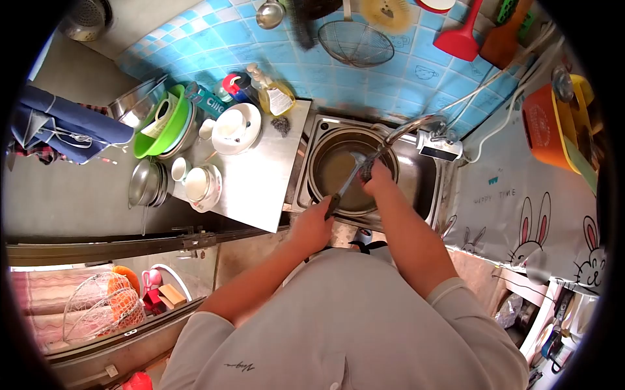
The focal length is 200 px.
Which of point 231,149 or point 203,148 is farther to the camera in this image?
point 203,148

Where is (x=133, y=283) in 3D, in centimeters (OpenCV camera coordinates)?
(-183.7, 84.6, 137.0)

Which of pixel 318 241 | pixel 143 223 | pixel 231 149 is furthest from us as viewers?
pixel 143 223

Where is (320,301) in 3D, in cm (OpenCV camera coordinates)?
(1.8, 14.1, 26.2)

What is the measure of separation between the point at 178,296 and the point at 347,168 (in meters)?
2.071

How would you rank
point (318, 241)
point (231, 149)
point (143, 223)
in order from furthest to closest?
point (143, 223) > point (231, 149) > point (318, 241)

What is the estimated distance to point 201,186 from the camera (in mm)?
667

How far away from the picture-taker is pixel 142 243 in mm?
357

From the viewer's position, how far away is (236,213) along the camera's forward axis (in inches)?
28.30

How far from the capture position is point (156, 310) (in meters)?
1.800

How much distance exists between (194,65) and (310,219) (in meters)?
0.726

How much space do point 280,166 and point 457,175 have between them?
2.141ft

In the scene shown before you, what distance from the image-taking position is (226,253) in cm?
159.0

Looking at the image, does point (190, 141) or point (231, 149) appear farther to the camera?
point (190, 141)

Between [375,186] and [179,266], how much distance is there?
1.999m

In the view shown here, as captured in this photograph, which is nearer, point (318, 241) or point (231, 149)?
point (318, 241)

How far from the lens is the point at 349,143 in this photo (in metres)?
0.737

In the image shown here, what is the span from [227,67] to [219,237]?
0.634m

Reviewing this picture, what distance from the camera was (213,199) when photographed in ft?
2.416

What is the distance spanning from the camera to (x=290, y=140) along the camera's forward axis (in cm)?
68.7

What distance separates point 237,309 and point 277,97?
0.609m

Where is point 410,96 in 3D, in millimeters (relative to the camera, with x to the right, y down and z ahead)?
(320, -330, 497)

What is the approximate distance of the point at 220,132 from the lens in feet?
2.022
